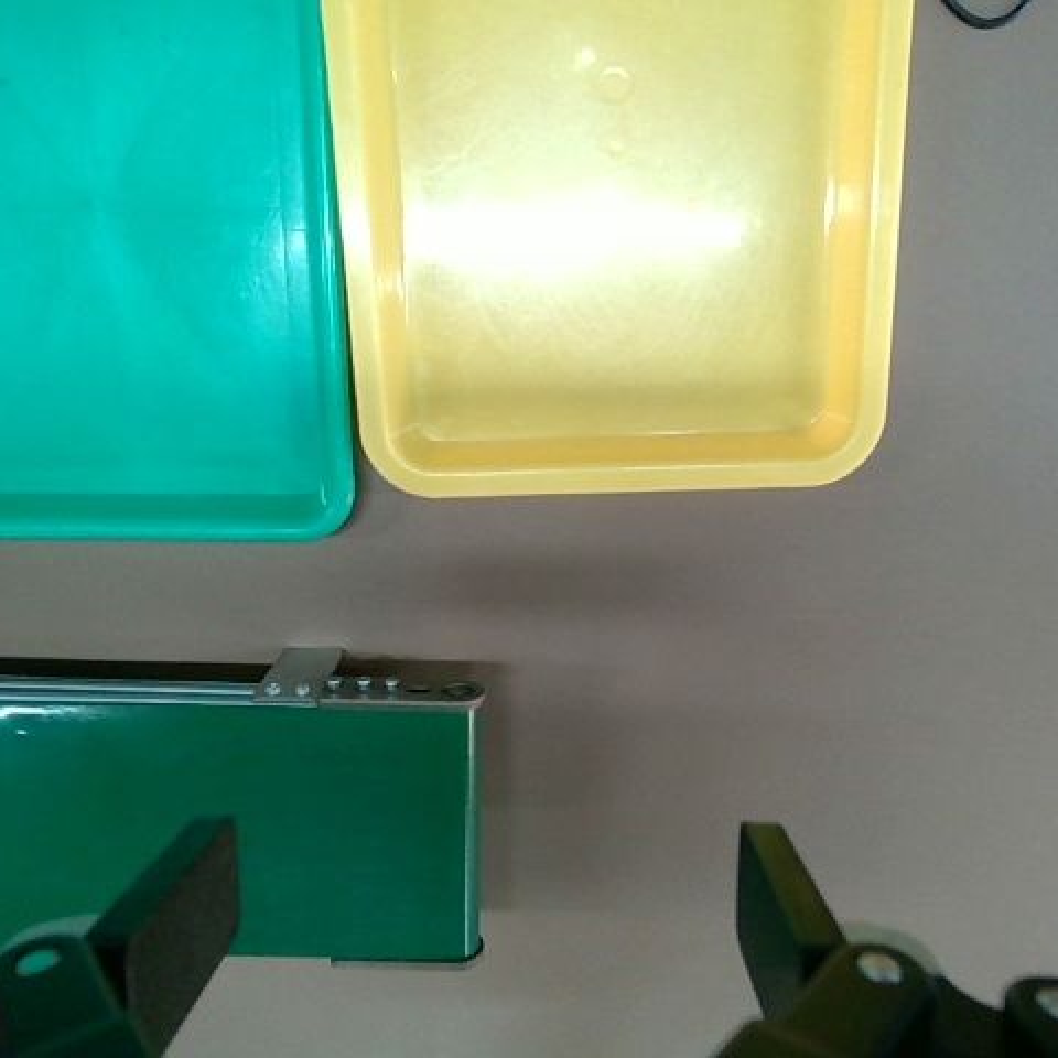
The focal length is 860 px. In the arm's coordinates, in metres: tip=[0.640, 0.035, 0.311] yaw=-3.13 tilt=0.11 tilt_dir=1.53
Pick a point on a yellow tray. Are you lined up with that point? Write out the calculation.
Yellow tray: at (622, 210)
Spot straight below the gripper: (529, 514)
Offset right in the picture ≈ 0.049 m
Offset up in the picture ≈ 0.156 m
Picture right, in the arm's axes = (cos(yaw), sin(yaw)) = (cos(-3.13), sin(-3.13)) = (-1.000, -0.012)
Picture up, in the arm's axes = (-sin(yaw), cos(yaw)) = (0.012, -1.000)
Move = offset right * picture right + offset up * picture up = 0.049 * (-1.000, -0.012) + 0.156 * (0.012, -1.000) = (-0.047, -0.157) m
Target = tip + move = (0.640, 0.035) + (-0.047, -0.157) = (0.593, -0.122) m
Length of the move = sqrt((-0.047)^2 + (-0.157)^2) = 0.164 m
Lined up (within 0.02 m)? 0.164 >= 0.02, so no
